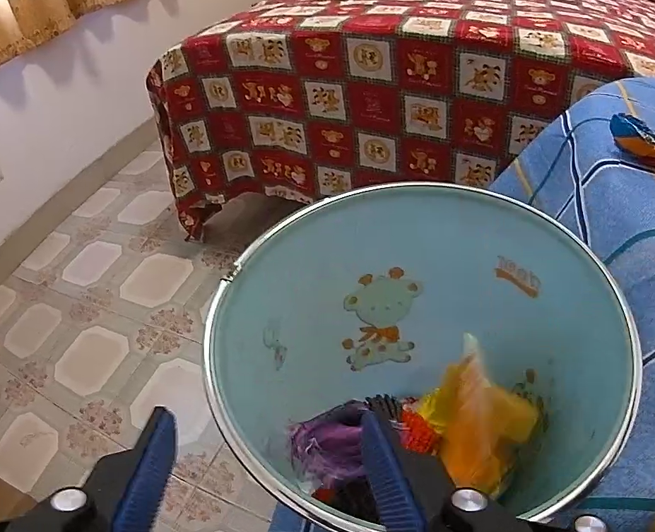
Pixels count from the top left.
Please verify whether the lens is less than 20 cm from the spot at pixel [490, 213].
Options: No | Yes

No

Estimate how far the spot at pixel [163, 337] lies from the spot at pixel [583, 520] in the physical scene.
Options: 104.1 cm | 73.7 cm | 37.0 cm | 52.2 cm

104.1 cm

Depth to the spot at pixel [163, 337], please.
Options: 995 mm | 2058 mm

995 mm

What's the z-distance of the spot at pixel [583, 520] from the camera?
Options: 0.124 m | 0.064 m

0.064 m

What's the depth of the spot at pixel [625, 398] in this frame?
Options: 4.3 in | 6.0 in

6.0 in

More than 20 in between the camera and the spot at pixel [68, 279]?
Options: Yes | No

Yes

